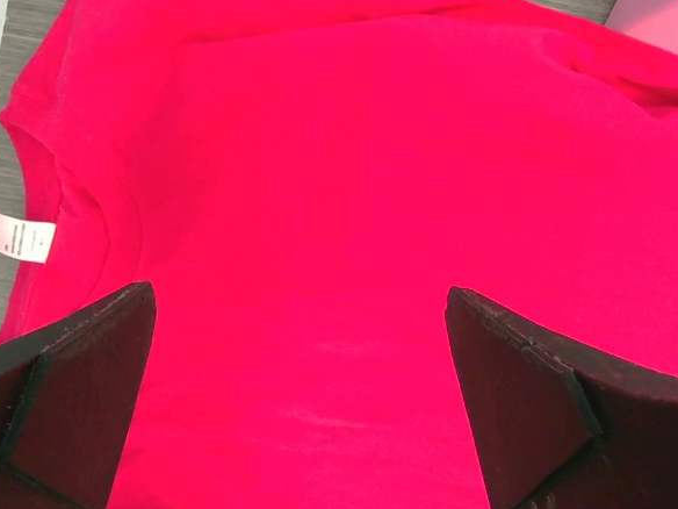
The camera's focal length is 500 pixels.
approach-axis distance from the gripper tips to the cloth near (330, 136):
17.5 cm
the cloth left or right of hand:
right
